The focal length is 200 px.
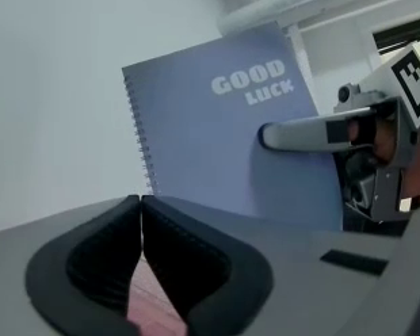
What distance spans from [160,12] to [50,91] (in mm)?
686

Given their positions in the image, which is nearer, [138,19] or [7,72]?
[7,72]

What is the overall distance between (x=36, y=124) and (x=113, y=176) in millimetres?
285

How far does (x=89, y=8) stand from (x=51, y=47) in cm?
21.9

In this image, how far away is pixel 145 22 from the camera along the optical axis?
0.68 meters

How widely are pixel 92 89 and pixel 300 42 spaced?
1539 mm

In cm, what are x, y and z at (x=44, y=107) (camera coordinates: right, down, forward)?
(-40.4, -12.7, 38.0)

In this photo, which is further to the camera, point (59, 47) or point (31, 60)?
point (59, 47)

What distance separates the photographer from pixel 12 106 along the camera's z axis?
0.31 metres

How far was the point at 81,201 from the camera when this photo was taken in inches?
20.05

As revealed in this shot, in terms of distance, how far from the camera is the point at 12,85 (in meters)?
0.30

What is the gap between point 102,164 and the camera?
55.8 centimetres

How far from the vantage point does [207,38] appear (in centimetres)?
115.0

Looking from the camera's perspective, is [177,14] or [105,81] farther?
[177,14]

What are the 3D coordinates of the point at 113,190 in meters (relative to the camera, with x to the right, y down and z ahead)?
(-0.287, 0.082, 0.600)

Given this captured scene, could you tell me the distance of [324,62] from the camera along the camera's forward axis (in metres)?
1.58

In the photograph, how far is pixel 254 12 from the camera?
118.9 centimetres

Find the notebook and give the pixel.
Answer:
[224, 138]
